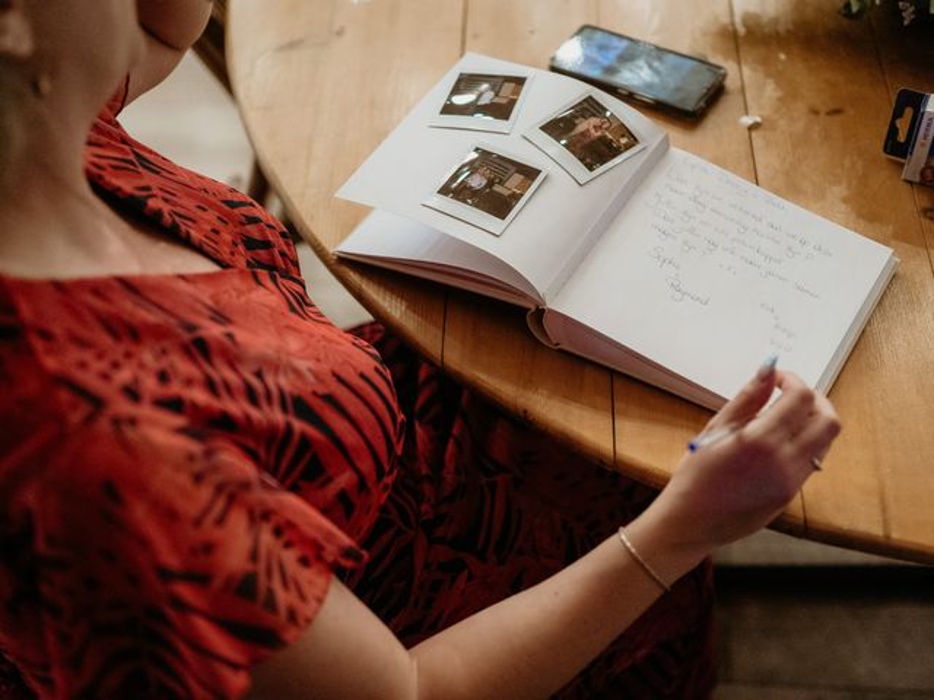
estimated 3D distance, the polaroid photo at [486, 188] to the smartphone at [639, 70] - 241 mm
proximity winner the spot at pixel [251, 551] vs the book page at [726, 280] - the spot at pixel [251, 551]
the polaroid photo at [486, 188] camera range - 1091 mm
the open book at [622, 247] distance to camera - 1090 mm
